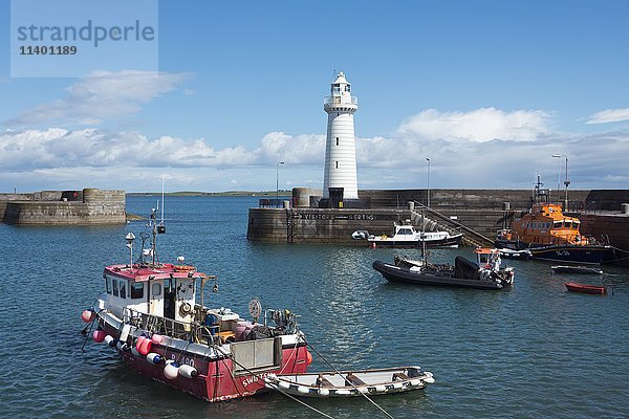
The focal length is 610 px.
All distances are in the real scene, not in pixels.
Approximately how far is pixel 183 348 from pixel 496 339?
38.8 feet

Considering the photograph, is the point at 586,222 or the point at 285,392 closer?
the point at 285,392

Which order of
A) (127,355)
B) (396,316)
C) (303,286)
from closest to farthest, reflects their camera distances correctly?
(127,355) < (396,316) < (303,286)

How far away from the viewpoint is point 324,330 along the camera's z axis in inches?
922

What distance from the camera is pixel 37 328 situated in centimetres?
2356

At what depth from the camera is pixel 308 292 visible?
3162 cm

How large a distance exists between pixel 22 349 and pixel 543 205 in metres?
37.8

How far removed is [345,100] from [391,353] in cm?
4070

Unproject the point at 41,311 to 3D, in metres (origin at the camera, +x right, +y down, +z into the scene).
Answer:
(-11.82, 4.42, 26.50)

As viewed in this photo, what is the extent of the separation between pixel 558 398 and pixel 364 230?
38.9m

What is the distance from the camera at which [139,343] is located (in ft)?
55.0

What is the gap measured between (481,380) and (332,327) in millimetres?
7567

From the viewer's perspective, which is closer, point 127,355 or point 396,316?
point 127,355

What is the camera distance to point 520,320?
83.1 feet

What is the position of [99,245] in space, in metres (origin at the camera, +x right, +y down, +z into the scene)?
(-19.87, 3.34, 56.50)

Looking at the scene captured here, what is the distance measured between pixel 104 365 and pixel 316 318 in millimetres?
9155

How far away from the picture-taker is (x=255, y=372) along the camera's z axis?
15547 mm

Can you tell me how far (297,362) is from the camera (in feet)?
53.6

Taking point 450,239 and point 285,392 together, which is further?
point 450,239

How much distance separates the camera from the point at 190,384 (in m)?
15.6

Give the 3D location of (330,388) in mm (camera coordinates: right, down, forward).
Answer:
(415, 4560, 15625)

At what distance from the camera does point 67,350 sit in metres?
20.7

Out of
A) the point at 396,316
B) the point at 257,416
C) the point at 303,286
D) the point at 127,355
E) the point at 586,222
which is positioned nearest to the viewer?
the point at 257,416
